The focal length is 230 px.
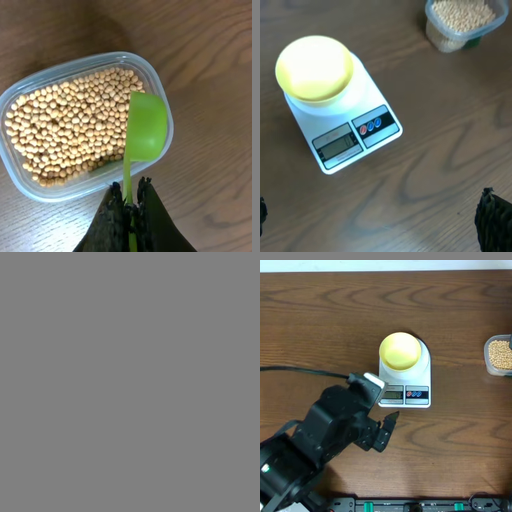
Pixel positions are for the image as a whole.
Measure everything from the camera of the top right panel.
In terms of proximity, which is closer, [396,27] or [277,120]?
[277,120]

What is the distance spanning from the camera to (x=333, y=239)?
13.03 inches

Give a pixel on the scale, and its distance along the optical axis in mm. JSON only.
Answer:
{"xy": [357, 133], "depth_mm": 378}

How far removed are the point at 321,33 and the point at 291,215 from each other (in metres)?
0.35

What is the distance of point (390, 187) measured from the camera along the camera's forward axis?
0.37 m

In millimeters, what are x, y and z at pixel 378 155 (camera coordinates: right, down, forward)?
(-13, 50, 388)

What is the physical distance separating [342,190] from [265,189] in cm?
11.8

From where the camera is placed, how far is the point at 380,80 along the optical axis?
1.458 ft

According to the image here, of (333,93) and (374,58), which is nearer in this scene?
(333,93)

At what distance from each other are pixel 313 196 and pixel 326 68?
0.21m

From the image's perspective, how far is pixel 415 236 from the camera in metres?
0.35

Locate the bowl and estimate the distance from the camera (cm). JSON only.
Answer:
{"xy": [314, 68], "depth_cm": 38.3}

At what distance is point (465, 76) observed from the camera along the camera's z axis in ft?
1.56

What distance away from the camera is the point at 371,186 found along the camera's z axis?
36.7 centimetres

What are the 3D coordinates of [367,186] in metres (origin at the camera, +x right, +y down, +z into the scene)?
(-0.031, 0.098, 0.366)

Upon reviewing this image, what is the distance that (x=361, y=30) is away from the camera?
485mm

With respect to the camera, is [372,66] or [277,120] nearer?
[277,120]

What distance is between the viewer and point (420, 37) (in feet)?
1.64

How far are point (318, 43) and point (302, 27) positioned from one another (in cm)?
14.1
